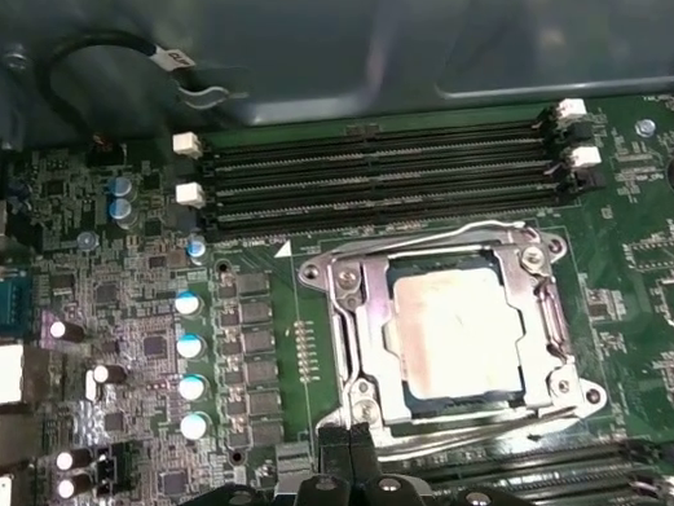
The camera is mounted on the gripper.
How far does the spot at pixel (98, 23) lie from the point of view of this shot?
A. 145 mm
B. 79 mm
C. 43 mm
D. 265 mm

A

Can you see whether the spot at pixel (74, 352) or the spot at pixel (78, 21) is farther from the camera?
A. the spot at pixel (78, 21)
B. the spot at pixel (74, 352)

B

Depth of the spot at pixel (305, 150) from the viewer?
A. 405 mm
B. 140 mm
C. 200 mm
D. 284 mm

C

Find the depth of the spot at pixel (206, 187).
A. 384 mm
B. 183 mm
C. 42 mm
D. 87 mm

B

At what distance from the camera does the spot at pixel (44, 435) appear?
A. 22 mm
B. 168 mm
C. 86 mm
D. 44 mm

B

